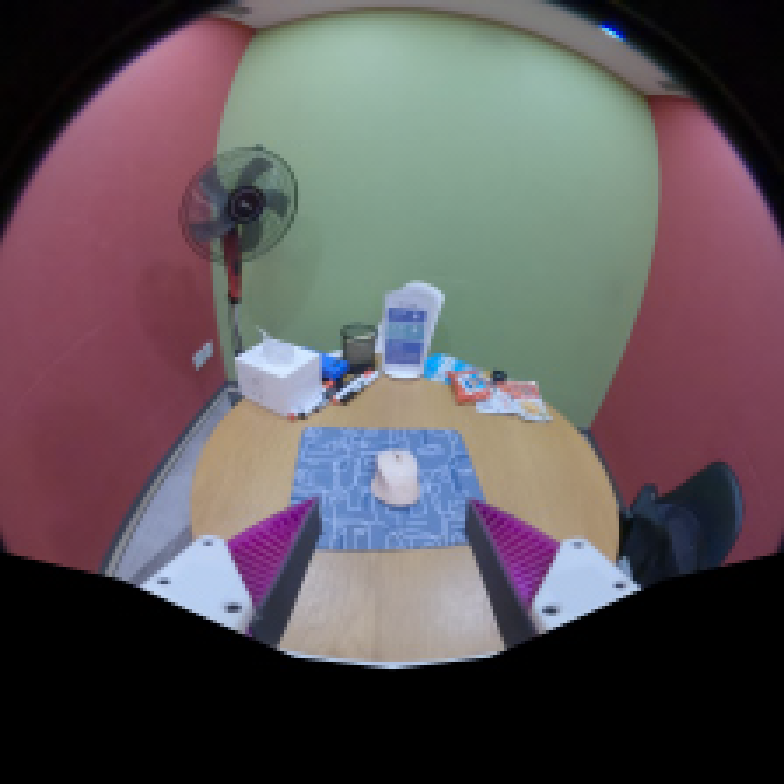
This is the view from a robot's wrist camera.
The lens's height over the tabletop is 38.5 centimetres.
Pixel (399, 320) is 14.1 centimetres above the tabletop.
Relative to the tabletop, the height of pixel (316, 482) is 0.0 centimetres.
